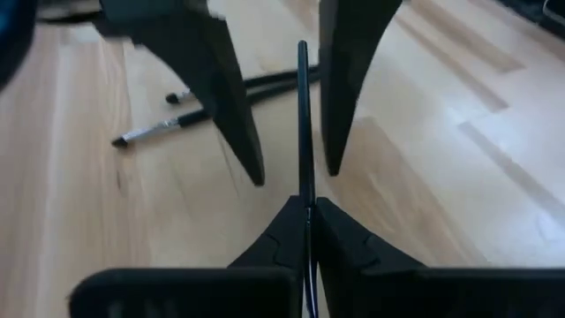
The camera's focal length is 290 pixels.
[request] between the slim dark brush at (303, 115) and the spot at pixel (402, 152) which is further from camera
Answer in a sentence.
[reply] When the slim dark brush at (303, 115) and the spot at pixel (402, 152) are compared by camera distance, the farther is the spot at pixel (402, 152).
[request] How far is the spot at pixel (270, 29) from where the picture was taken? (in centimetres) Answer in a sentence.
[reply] From where the picture was taken, the spot at pixel (270, 29) is about 22.9 cm away.
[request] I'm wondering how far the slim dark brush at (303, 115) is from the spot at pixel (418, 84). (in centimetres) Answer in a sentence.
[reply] The spot at pixel (418, 84) and the slim dark brush at (303, 115) are 11.6 cm apart.
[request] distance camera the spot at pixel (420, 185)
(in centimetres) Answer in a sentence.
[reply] Relative to the camera, the spot at pixel (420, 185) sits at a depth of 14.7 cm.
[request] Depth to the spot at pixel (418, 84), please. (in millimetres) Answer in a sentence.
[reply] From the viewpoint of this photo, the spot at pixel (418, 84) is 192 mm away.
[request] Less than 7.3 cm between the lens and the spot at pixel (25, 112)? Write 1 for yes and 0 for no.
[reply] 0
